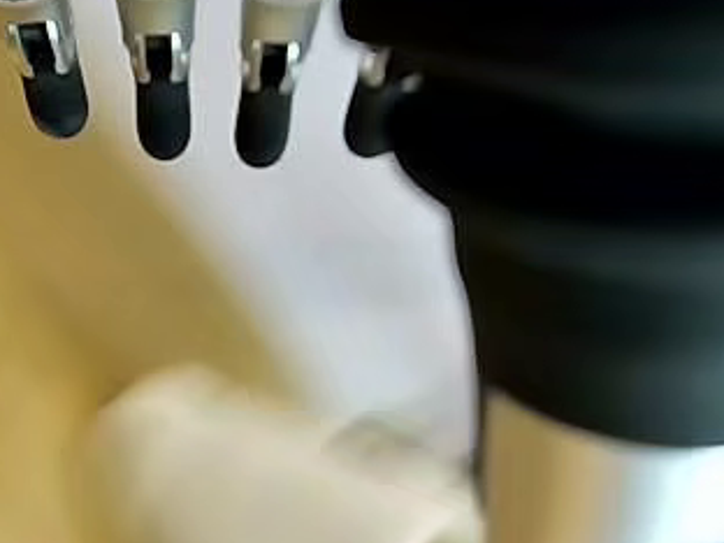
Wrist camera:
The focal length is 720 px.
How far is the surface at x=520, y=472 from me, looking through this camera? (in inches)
2.8 inches.

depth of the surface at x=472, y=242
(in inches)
2.5 inches.

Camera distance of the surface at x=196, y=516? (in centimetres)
13.0 centimetres.

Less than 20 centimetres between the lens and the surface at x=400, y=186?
No.

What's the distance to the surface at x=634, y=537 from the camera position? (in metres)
0.066 metres.

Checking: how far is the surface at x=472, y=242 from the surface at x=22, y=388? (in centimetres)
18.0 centimetres.

